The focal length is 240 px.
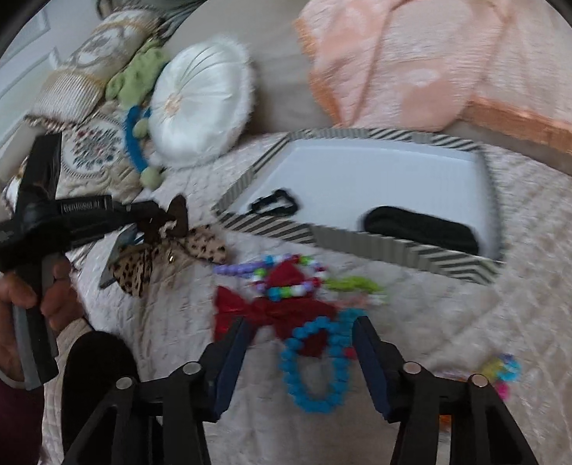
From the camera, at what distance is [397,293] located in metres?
0.183

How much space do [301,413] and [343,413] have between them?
0.030 meters

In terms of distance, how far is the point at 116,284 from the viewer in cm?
33.6

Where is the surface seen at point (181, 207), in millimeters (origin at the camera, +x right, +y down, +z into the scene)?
(-115, -30, 247)

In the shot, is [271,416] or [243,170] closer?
[271,416]

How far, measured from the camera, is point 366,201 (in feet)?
0.900

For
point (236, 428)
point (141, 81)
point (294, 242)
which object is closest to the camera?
point (236, 428)

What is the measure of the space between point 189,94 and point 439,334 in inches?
25.49

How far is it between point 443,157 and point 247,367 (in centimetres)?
37.3

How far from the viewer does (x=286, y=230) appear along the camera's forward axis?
25.1 cm

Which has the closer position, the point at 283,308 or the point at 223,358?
the point at 223,358

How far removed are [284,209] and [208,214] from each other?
0.495ft

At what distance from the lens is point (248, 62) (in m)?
0.471

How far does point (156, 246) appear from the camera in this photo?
227 mm

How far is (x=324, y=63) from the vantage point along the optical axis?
0.377 metres

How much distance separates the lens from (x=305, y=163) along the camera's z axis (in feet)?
1.249

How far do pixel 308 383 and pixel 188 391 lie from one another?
0.119 metres

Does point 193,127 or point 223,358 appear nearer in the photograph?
point 223,358

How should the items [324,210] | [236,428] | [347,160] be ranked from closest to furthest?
[236,428] → [324,210] → [347,160]

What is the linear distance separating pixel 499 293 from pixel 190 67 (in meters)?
0.708

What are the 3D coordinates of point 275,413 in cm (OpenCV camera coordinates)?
(-0.9, 13.1, 13.9)

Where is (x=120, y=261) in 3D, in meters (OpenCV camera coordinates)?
(-0.160, 0.023, 0.190)

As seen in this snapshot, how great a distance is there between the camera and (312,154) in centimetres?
39.8
